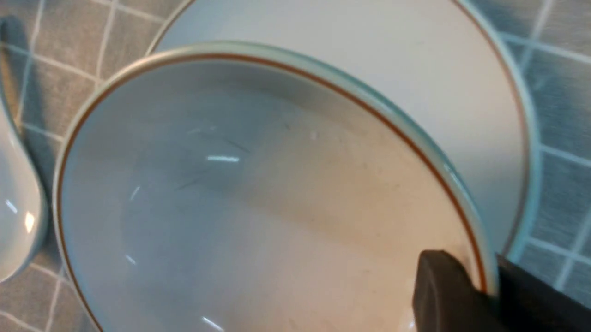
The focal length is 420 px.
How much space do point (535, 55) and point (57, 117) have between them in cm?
24.6

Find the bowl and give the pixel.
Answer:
[254,208]

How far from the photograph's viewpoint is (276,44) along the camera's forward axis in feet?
0.652

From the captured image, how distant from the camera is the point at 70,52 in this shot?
0.756 feet

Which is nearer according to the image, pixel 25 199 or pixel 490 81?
pixel 490 81

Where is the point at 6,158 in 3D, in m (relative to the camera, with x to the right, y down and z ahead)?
(-0.167, -0.009, 0.236)

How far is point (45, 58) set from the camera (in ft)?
0.770

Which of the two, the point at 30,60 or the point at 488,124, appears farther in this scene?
the point at 30,60

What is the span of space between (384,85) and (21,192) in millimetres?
206

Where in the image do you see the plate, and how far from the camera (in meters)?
(415,69), 0.184 meters

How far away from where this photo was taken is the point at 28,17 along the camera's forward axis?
23.4 centimetres

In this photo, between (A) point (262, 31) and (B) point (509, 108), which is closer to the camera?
(B) point (509, 108)

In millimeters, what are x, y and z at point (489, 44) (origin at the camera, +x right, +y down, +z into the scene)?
(78, -54, 177)

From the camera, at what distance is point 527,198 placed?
18.6 cm

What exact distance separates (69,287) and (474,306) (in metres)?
0.241

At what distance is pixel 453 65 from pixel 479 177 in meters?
0.050

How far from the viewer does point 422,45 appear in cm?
18.2

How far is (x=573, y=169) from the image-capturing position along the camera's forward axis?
7.20 inches

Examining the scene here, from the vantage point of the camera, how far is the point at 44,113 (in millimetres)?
239
